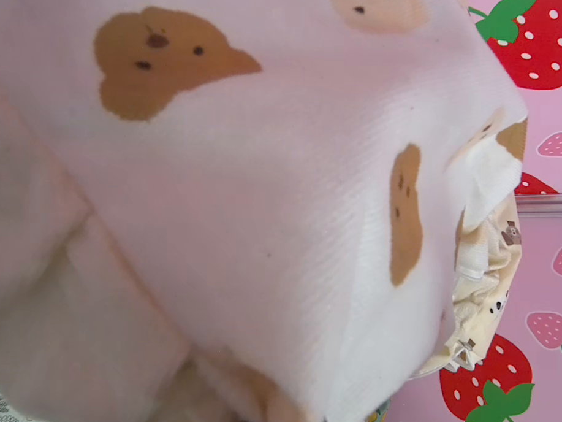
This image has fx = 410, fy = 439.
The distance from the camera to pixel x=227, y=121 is 10.4 centimeters.
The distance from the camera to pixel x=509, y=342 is 78.7 centimeters.
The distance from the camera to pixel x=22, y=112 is 11.4 centimeters.
